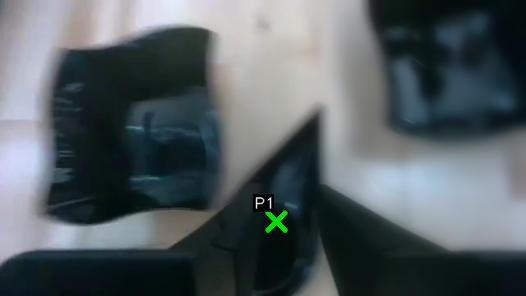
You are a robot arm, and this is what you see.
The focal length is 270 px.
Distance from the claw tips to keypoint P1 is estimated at 1.2 centimeters.
